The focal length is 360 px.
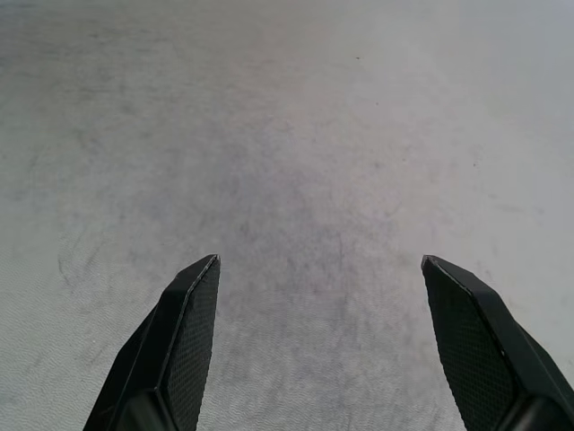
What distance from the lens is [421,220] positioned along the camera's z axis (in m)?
0.209

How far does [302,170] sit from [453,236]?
9.7 cm

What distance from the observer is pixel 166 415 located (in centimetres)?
6.3

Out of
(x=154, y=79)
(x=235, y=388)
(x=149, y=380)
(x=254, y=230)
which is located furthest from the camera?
(x=154, y=79)

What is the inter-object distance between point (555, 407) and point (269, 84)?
238 mm

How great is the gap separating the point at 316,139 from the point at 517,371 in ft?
0.609

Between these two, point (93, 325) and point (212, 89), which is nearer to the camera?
point (93, 325)

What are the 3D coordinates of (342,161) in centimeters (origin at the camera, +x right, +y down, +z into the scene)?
(3.6, -3.2, 22.5)

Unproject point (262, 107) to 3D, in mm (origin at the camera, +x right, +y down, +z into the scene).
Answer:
(-15, -70, 238)

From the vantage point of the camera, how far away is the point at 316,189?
0.207 metres

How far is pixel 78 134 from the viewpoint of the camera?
19.6 centimetres

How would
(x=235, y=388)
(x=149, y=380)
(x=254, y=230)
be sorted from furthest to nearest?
(x=254, y=230) → (x=235, y=388) → (x=149, y=380)

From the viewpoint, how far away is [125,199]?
0.178 meters

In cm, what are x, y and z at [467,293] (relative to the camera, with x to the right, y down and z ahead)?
(4.3, 1.9, 8.2)

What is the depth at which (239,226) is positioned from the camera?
0.598ft

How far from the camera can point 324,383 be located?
0.484ft

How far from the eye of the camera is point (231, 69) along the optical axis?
10.07 inches

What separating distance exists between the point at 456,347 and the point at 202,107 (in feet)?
0.649

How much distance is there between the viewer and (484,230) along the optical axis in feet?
0.708

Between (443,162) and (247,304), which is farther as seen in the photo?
(443,162)

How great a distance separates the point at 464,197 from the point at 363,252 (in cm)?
8.8

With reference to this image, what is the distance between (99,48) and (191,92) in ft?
0.242

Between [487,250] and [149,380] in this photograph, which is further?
[487,250]
